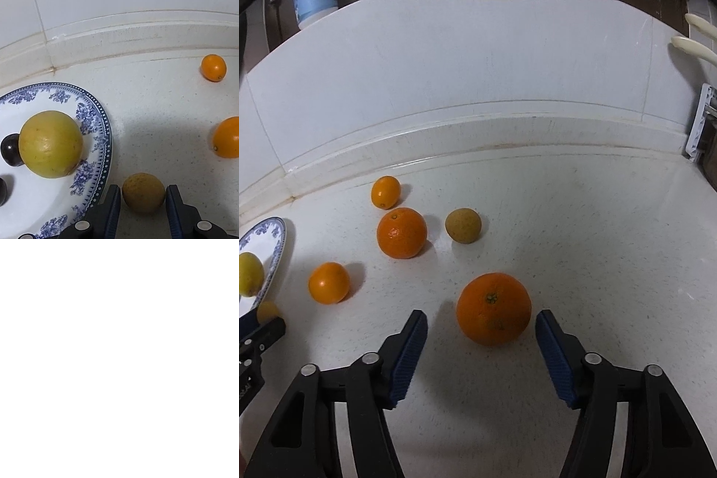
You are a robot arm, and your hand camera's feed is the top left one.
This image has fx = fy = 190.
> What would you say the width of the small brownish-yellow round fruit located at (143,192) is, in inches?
Close to 1.1 inches.
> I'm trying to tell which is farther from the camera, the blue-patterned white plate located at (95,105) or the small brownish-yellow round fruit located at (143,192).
Looks like the blue-patterned white plate.
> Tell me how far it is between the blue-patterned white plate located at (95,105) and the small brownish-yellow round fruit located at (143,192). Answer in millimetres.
~99 millimetres
